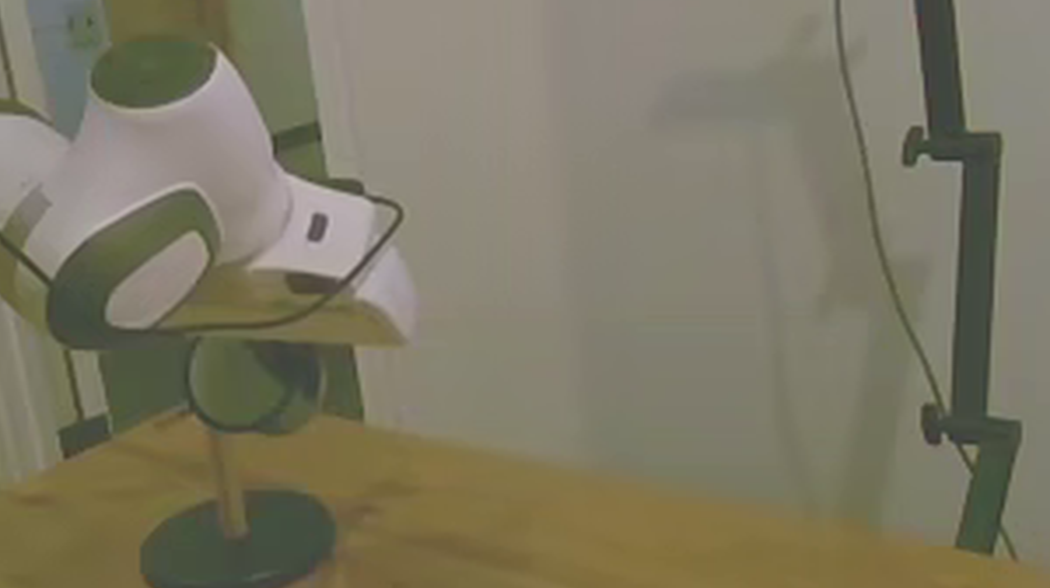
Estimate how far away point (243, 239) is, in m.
0.811
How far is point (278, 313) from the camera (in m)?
0.900
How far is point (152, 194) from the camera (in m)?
0.739
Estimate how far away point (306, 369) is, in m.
0.969
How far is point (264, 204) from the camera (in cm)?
81.0
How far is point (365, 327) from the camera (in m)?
0.891
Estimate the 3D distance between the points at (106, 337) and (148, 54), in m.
0.156
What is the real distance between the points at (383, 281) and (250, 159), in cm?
13.3
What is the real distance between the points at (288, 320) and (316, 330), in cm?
2.0
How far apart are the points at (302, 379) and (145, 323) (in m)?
0.241
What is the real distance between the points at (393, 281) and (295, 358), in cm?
12.7
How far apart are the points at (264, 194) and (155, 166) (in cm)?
8.7
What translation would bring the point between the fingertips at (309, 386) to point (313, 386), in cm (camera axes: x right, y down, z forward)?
0.5, -0.3, -2.5
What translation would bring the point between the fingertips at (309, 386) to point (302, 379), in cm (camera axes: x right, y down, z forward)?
-0.3, -0.8, -3.0
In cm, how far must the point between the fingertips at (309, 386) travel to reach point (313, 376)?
3.9
